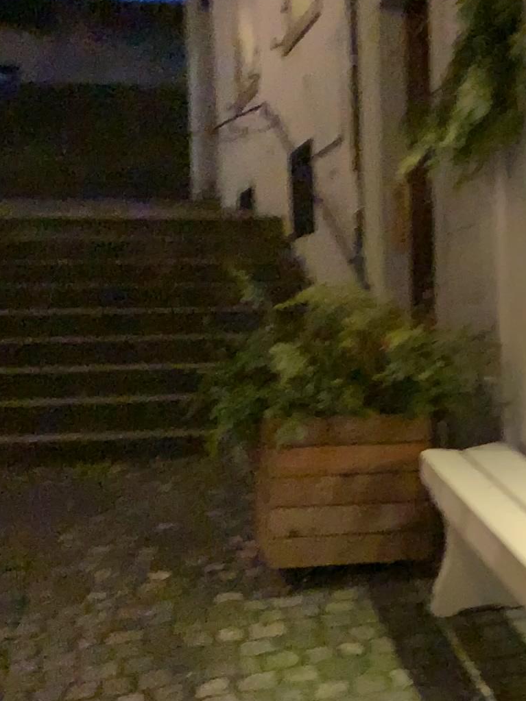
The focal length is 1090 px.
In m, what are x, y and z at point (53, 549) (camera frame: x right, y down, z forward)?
(-0.74, 0.71, 3.92)

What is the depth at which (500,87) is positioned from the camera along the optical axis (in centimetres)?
316

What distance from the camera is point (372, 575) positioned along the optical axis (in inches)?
135

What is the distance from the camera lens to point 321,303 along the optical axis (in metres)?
3.51

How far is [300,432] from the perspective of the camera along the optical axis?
335 cm

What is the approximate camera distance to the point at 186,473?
4.86 m

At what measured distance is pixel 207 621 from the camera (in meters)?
3.18

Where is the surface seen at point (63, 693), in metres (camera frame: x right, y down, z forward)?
(-0.50, 0.87, 2.78)

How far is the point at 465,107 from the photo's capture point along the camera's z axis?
3.08 meters

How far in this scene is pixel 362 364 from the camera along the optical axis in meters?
3.40

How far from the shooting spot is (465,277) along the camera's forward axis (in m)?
3.59
